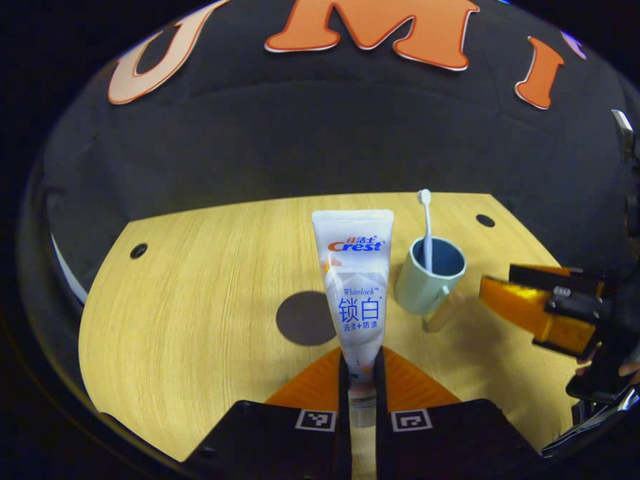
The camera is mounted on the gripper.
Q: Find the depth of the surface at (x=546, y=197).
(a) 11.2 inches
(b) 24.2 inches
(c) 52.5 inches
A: b
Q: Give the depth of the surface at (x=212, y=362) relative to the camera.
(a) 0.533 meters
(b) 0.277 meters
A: b
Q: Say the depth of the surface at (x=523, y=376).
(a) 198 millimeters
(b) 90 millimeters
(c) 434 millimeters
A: a
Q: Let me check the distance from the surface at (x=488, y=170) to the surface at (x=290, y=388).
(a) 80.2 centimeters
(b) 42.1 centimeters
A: a
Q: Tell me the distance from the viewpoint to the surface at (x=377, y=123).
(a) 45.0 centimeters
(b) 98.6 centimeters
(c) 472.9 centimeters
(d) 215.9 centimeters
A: a
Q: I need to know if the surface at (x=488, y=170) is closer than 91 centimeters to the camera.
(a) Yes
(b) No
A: a
